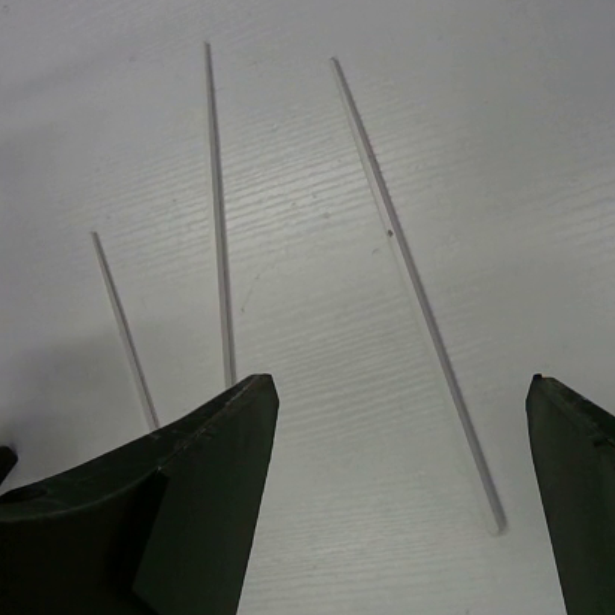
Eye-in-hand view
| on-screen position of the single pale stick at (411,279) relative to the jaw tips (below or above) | above |
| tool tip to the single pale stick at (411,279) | 125 millimeters |
